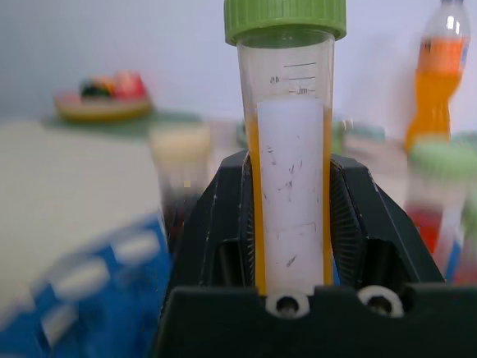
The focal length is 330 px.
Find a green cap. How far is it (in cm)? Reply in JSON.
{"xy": [283, 0], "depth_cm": 7.3}
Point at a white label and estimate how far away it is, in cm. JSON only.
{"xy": [289, 121], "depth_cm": 8.3}
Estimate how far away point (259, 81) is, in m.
0.08
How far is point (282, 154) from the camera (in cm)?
8.5
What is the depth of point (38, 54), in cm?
85.8
